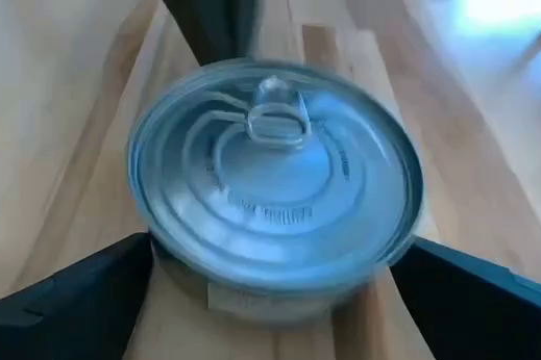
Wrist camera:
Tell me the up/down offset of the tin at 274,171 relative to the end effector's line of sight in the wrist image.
up 27 mm

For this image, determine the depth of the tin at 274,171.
93 mm

